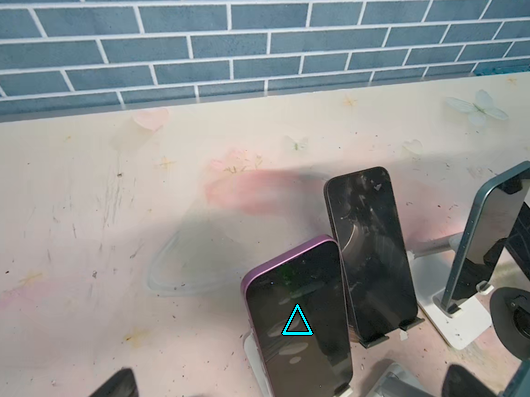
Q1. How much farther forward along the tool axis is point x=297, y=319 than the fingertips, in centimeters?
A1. around 9.5 centimeters

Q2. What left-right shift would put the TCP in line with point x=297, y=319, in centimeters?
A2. right by 0.9 centimeters

